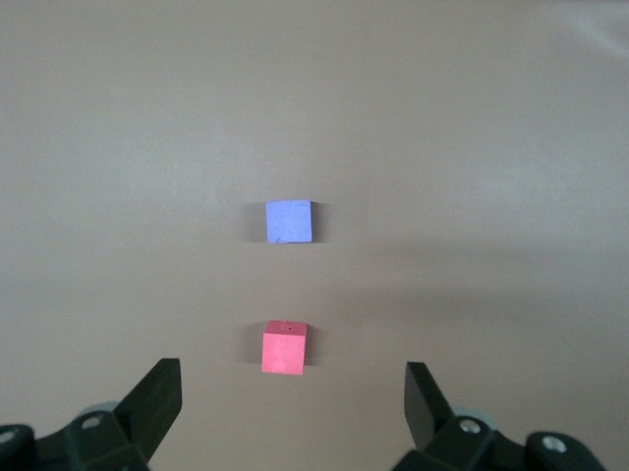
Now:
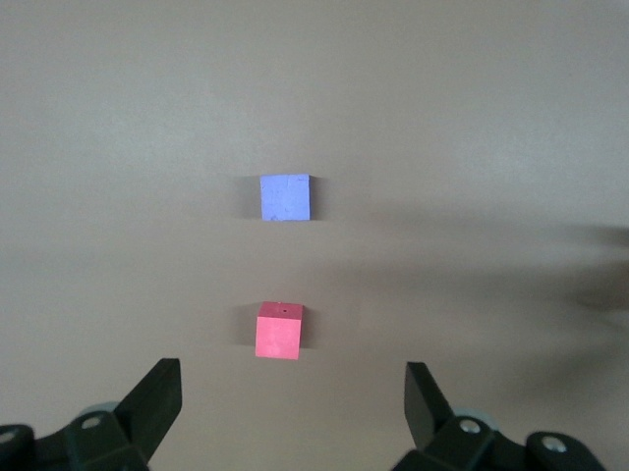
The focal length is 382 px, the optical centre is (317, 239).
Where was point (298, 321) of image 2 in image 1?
[302, 337]
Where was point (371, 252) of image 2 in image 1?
[370, 272]
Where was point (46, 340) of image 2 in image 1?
[65, 360]
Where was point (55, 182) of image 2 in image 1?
[80, 211]
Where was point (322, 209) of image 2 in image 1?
[324, 232]
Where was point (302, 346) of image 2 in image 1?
[307, 363]
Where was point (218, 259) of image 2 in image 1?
[227, 280]
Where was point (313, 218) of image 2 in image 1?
[314, 240]
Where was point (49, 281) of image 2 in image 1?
[70, 302]
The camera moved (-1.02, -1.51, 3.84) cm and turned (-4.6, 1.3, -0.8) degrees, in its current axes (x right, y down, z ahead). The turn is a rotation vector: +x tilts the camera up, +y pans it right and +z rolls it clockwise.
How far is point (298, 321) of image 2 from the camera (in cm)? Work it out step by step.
In image 1: (302, 337)
Lens distortion: small
Without the rotation = (302, 337) rotated by (4.6, -1.3, 0.8) degrees = (293, 305)
Parallax in y = 305 − 321 = -16 px
Pixels from centre = 305 − 239 = 66 px
Depth = (focal length × move down − pixels from centre × move ahead) / parallax = (382 × (-1.51) − 66 × 3.84) / (-16) = (-576.82 − 253.44) / (-16) = -830.26 / (-16) = 51.9 cm
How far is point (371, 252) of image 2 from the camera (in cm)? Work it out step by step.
In image 1: (370, 272)
Lens distortion: small
Without the rotation = (370, 272) rotated by (4.6, -1.3, 0.8) degrees = (361, 242)
Parallax in x = 361 − 371 = -10 px
Pixels from centre = 361 − 317 = 44 px
Depth = (focal length × move right − pixels from centre × move ahead) / parallax = (382 × (-1.02) − 44 × 3.84) / (-10) = (-389.64 − 168.96) / (-10) = -558.6 / (-10) = 55.9 cm
